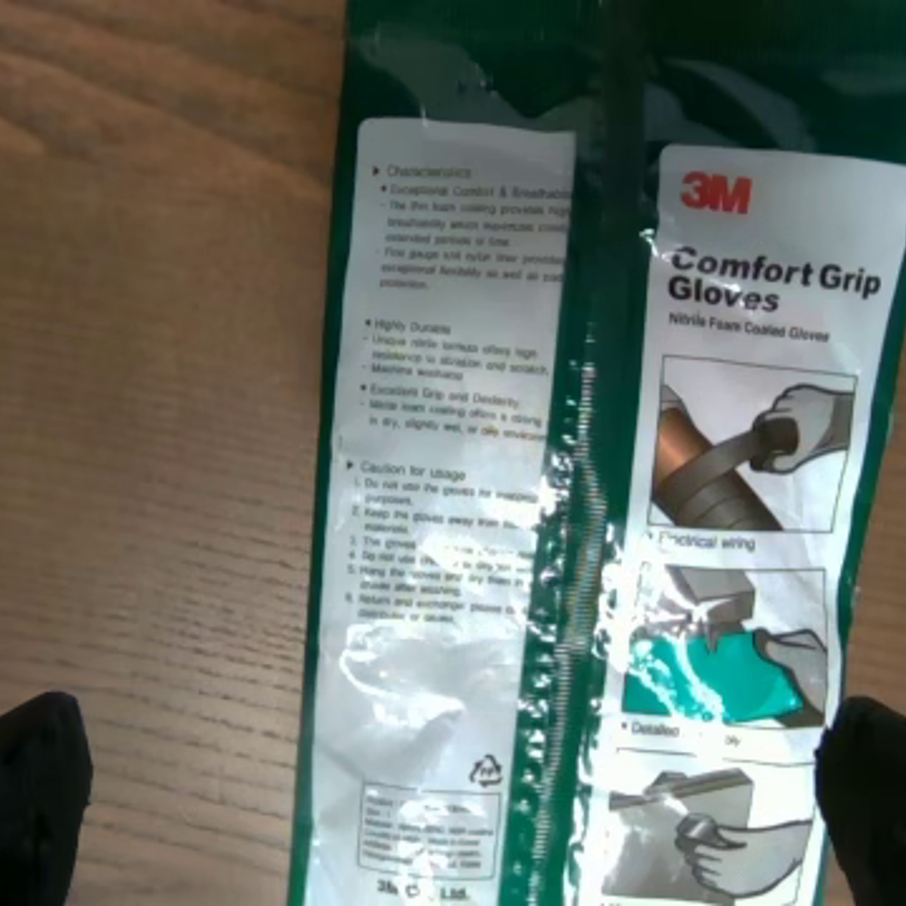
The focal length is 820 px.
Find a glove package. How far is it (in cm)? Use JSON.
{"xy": [637, 172], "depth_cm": 18.0}
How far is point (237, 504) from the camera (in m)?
0.20
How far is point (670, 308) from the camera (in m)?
0.18
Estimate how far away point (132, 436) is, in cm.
20.3
